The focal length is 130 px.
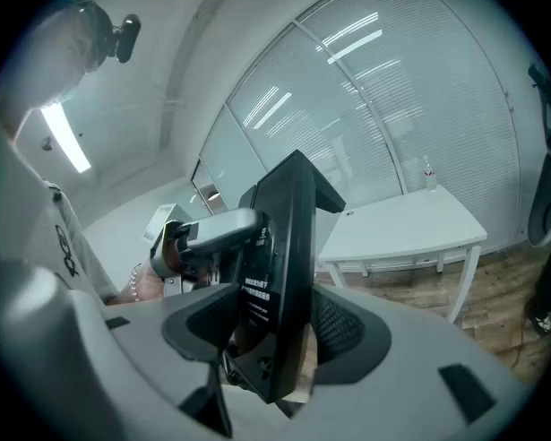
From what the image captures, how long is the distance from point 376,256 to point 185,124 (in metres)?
3.023

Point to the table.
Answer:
[413,229]

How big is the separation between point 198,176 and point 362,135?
2874 mm

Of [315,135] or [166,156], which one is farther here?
[166,156]

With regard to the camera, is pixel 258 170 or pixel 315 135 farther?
pixel 258 170

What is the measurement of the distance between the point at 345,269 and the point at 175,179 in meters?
3.612

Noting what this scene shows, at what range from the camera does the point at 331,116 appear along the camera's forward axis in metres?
0.833

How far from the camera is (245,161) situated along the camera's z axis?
152.7cm

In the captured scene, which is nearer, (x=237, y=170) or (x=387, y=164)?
(x=387, y=164)

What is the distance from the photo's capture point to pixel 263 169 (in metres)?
1.434

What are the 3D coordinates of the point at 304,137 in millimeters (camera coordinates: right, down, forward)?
(241, -707, 1035)

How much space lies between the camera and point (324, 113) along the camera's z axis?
84.6 centimetres

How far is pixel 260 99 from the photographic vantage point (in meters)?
1.038

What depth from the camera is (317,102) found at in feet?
2.708

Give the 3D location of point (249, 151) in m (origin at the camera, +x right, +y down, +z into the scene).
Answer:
(-0.294, -0.781, 1.417)

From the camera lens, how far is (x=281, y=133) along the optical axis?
3.670 feet

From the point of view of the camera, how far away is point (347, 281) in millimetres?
1288

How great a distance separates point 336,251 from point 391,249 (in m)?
0.289
